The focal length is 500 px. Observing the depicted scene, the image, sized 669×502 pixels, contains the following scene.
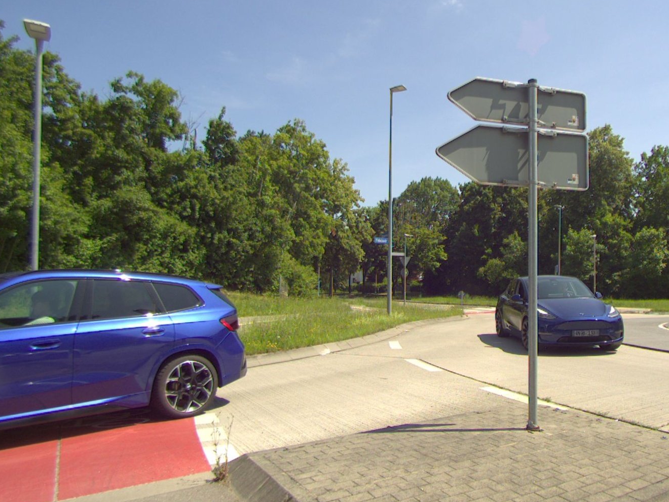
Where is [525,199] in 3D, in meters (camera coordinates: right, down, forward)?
(1.67, -0.44, 4.21)

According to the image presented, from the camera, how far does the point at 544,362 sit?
8.32 meters

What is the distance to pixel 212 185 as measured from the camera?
91.6ft

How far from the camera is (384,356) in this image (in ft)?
31.0

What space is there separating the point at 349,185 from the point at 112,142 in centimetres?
3227

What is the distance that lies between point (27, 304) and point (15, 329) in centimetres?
23

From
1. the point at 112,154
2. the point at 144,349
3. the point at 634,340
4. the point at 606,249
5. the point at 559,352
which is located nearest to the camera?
the point at 144,349

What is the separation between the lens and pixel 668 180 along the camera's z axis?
154ft

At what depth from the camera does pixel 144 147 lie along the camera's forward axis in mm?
24201

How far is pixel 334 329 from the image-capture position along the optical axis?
12.9 metres

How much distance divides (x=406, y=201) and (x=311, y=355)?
52371 millimetres

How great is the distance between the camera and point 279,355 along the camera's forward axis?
32.8ft

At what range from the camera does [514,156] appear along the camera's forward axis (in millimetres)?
4309

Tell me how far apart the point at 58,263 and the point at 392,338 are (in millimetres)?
13326

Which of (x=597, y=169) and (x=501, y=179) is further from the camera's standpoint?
(x=597, y=169)

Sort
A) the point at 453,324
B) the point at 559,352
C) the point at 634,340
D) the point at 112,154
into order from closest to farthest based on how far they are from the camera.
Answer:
1. the point at 559,352
2. the point at 634,340
3. the point at 453,324
4. the point at 112,154

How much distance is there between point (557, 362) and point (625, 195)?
174ft

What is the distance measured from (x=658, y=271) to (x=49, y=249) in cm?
4799

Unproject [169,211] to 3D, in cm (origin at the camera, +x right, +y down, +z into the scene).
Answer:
(-730, -166, 2358)

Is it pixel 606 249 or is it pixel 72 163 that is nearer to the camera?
pixel 72 163

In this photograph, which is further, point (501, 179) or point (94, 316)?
point (94, 316)

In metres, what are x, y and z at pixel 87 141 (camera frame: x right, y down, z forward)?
(-10.49, -4.50, 23.18)

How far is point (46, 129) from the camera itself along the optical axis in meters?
22.7
